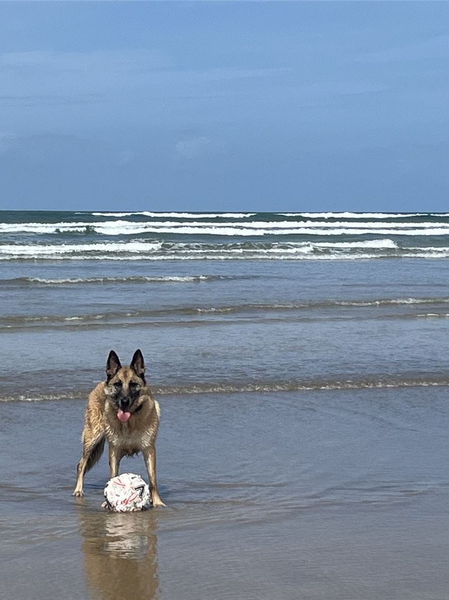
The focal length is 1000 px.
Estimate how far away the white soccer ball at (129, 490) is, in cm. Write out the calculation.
Opposite edges: (103, 493), (150, 493)
Physical span: about 29.6 cm
Span in the image = 150 - 103 = 47 px
Depth = focal length * physical span / span in the image = 1000 * 29.6 / 47 = 629.8 cm
